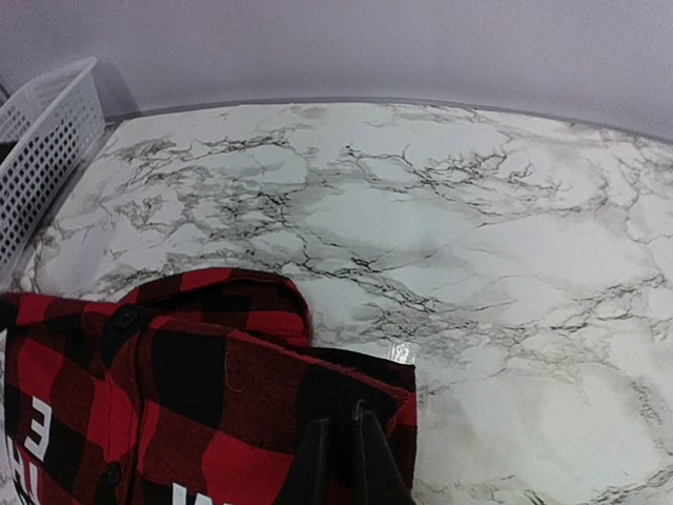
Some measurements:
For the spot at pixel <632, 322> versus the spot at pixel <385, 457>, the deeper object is the spot at pixel <632, 322>.
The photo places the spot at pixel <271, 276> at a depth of 241 millimeters.
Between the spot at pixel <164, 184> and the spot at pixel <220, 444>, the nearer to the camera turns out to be the spot at pixel <220, 444>.
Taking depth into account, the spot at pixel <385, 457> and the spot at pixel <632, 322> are 241 millimeters apart.
